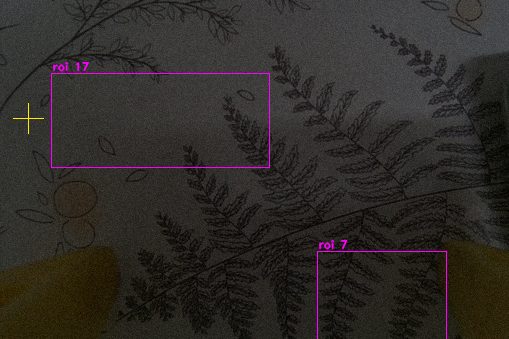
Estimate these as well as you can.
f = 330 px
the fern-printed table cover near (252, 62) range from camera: 93 millimetres
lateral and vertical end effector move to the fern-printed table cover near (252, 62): left: 7 millimetres and up: 51 millimetres
